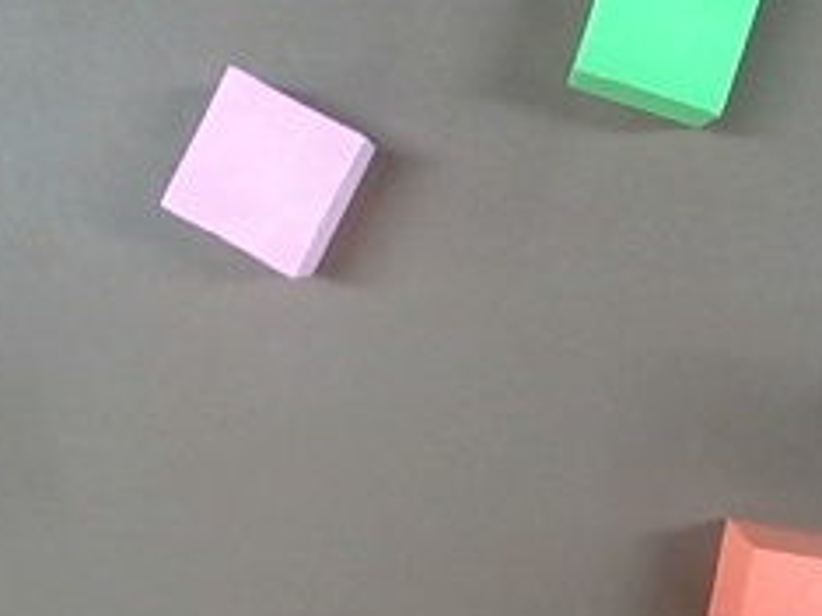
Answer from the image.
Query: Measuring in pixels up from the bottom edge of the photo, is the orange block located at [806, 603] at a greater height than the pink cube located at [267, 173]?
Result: no
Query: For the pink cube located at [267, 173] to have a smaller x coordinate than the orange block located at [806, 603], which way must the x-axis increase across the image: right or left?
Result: right
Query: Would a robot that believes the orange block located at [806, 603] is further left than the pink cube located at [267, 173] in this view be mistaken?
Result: yes
